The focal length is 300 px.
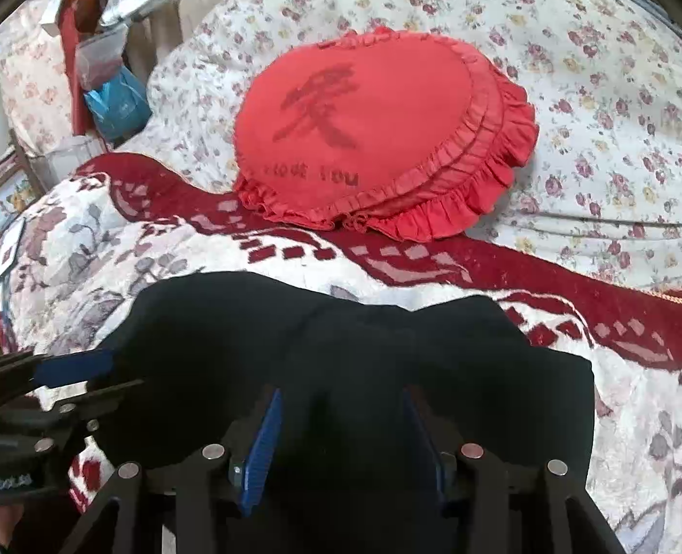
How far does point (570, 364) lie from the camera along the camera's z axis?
0.448 feet

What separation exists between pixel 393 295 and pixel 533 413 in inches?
5.80

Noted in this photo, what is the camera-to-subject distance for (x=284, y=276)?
0.880ft

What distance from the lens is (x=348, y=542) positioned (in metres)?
0.087

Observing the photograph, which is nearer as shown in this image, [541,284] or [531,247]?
[541,284]

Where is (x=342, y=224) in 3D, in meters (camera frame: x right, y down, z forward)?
(0.002, -0.060, 0.337)

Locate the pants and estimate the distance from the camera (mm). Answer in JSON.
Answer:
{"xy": [359, 358], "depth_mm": 149}

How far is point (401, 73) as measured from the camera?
28.4 cm

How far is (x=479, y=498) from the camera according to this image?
0.049 metres

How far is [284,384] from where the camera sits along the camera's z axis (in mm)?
146

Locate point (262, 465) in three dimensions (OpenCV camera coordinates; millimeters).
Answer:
(-24, 56, 74)

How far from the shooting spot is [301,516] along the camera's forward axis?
3.85 inches

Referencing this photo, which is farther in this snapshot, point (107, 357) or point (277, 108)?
point (277, 108)

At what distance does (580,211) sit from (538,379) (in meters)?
0.305

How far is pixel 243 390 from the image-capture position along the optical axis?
149mm

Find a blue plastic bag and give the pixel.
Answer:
(117, 101)

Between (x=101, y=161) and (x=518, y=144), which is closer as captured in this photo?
(x=518, y=144)

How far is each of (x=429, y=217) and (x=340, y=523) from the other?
30.0 centimetres

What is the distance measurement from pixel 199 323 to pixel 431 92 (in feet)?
1.049
